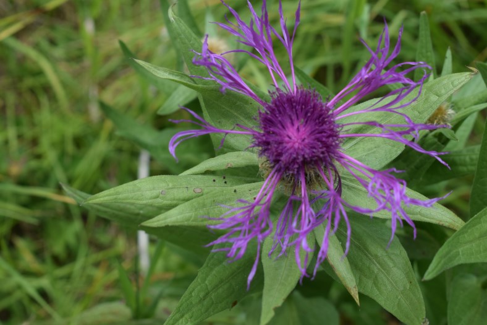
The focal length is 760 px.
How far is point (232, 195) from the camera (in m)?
0.19
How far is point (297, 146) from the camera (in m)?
0.19
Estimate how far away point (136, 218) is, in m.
0.23
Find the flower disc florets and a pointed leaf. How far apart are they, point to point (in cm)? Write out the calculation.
Flower disc florets: at (297, 132), depth ~ 19.0 cm
Pointed leaf: at (157, 195), depth ~ 18.7 cm
Difference across the image ~ 3.8 cm
Depth difference = 19.0 - 18.7 = 0.3 cm
Total distance = sqrt(difference across the image**2 + depth difference**2) = sqrt(3.8**2 + 0.3**2) = 3.8 cm
